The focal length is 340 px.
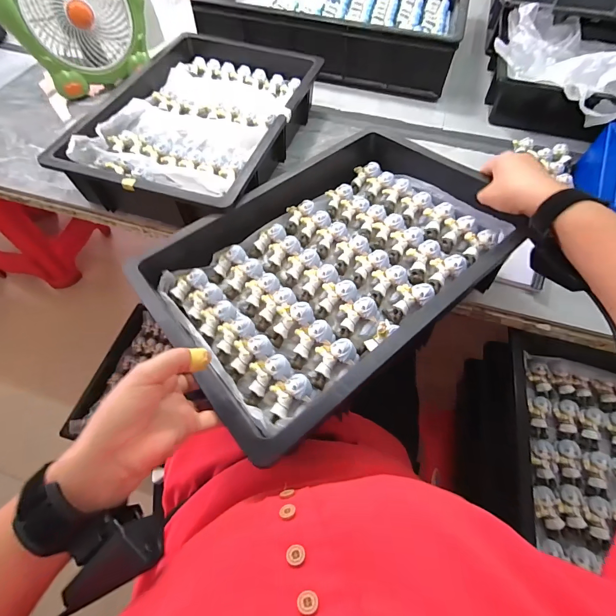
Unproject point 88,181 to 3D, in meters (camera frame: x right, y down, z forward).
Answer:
(-0.347, -0.200, 0.543)

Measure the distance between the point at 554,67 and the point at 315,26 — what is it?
492mm

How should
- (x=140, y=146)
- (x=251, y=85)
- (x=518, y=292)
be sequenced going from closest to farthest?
(x=518, y=292) < (x=140, y=146) < (x=251, y=85)

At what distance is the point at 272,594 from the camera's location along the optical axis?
0.632 ft

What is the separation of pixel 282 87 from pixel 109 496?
735mm

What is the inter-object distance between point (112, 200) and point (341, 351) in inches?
18.20

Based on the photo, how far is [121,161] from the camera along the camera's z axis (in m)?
0.56

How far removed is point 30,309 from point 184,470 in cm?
188.6

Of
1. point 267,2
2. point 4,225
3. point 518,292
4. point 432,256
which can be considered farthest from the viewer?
point 4,225

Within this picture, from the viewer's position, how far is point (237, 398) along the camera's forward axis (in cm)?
36.0

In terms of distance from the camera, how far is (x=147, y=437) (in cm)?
24.8

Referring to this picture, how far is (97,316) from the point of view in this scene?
1.94 m

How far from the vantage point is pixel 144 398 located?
25.0 centimetres

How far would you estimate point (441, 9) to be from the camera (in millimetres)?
841

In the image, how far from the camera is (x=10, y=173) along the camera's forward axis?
25.25 inches

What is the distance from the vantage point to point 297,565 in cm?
20.5

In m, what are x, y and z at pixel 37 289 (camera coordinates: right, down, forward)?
(-1.382, -0.093, 1.754)

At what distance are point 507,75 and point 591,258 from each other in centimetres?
53.9

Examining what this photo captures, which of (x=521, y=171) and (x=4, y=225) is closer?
(x=521, y=171)

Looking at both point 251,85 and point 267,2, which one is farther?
point 267,2

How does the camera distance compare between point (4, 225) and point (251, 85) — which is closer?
point (251, 85)

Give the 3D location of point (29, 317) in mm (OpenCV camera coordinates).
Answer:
(-1441, 49, 1775)

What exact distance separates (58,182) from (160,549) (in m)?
0.66
